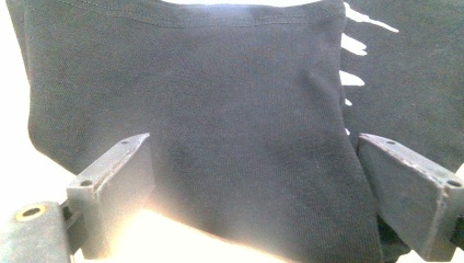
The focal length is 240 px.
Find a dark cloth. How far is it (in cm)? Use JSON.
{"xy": [213, 77], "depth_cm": 10.8}
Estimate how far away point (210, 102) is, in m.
0.101
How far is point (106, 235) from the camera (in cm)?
6.2
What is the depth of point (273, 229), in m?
0.076
